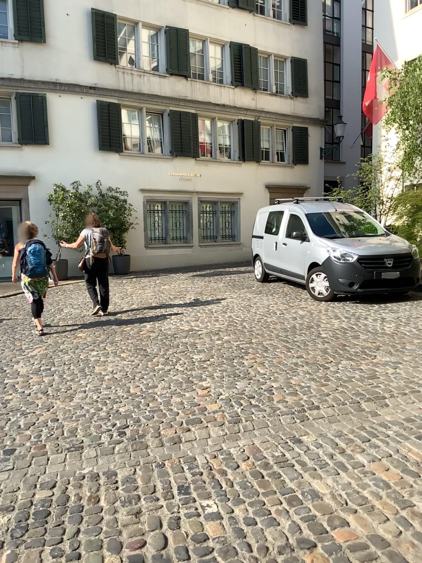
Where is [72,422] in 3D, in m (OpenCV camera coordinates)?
(-1.08, 1.10, 3.63)

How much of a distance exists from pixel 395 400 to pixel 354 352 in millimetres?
1227

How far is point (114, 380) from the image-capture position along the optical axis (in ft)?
14.7

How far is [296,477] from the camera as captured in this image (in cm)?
266

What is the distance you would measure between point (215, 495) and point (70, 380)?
8.13 ft

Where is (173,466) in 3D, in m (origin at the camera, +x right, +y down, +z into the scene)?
(-0.24, 1.14, 2.88)

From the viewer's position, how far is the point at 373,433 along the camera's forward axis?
316 cm

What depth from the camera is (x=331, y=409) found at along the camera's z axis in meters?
3.59

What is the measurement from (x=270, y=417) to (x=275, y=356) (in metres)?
1.46

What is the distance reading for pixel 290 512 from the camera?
2342 mm

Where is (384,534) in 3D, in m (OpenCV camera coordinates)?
(0.79, 1.16, 2.14)

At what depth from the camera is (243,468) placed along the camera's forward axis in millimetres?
2791

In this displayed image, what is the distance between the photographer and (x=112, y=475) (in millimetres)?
2820

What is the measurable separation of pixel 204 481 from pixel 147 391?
158 centimetres

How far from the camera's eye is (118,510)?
2453mm

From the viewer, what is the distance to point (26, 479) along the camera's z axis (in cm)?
283
